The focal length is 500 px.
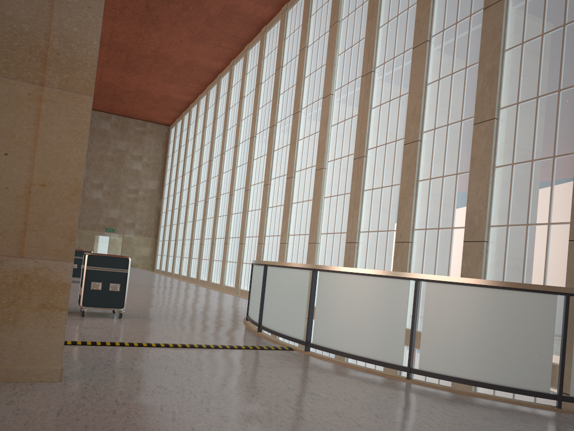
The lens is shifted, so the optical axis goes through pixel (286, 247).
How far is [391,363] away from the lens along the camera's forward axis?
842cm

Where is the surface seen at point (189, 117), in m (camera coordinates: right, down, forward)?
(-10.00, -13.39, 50.72)

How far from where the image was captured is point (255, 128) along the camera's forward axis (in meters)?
32.2

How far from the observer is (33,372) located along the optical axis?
5.88 metres

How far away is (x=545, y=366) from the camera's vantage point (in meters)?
7.26

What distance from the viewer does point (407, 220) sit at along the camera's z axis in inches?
673

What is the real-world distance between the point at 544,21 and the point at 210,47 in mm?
28198

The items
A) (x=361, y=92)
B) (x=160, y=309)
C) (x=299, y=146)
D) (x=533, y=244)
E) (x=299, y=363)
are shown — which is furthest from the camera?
(x=299, y=146)

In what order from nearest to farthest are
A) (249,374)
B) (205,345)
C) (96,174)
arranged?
1. (249,374)
2. (205,345)
3. (96,174)

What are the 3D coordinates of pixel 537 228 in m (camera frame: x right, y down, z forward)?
(6.35, -0.49, 12.56)

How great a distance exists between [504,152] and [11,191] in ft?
40.6

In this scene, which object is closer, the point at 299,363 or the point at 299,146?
the point at 299,363

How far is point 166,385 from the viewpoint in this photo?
6.32 meters

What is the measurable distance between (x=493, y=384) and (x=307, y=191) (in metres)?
18.0

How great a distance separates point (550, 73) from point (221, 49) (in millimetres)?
28751

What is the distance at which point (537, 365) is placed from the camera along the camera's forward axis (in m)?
7.30

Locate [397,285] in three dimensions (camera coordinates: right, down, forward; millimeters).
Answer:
(1894, 647, 8486)

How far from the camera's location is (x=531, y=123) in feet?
42.9

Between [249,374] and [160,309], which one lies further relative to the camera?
[160,309]

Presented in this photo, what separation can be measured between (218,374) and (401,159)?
42.4 feet

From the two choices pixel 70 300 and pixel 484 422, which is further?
pixel 70 300

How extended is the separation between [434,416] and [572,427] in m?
1.80

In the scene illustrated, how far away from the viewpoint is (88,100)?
6142 mm
